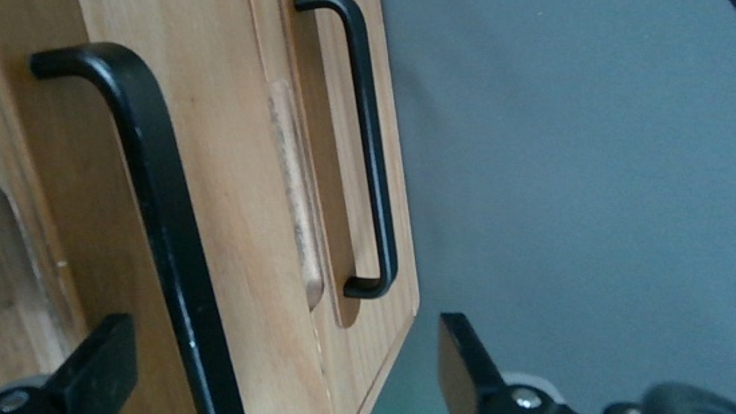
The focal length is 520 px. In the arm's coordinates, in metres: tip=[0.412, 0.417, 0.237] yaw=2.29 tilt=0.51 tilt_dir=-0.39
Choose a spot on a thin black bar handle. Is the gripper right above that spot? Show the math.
Thin black bar handle: pixel (155, 225)
Spot straight below the gripper: (461, 106)
Offset right in the picture ≈ -0.019 m
Offset up in the picture ≈ 0.041 m (measured parallel to the ground, though from here the point appears below the landing spot)
Picture right, in the arm's axes = (cos(yaw), sin(yaw)) = (cos(2.29), sin(2.29)) = (-0.659, 0.752)
Picture up, in the arm's axes = (-sin(yaw), cos(yaw)) = (-0.752, -0.659)
Move = offset right * picture right + offset up * picture up = -0.019 * (-0.659, 0.752) + 0.041 * (-0.752, -0.659) = (-0.018, -0.041) m
Goal = tip + move = (0.412, 0.417) + (-0.018, -0.041) = (0.394, 0.376) m
Length of the move = sqrt((-0.018)^2 + (-0.041)^2) = 0.045 m
Lined up (within 0.02 m)? 0.045 >= 0.02, so no
